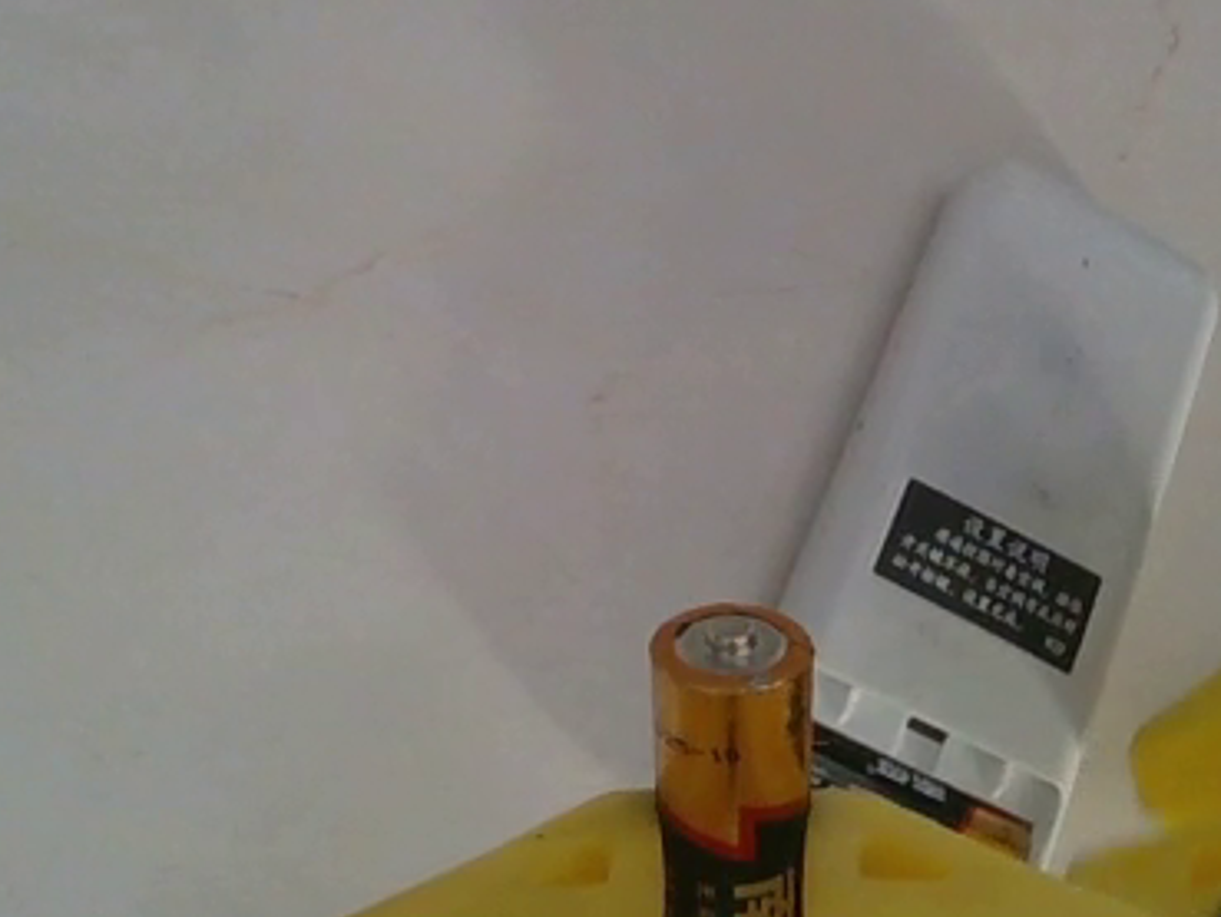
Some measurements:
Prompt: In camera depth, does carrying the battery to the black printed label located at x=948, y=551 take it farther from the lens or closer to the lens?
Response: farther

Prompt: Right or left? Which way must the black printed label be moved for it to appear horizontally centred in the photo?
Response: left

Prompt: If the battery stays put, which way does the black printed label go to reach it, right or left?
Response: left

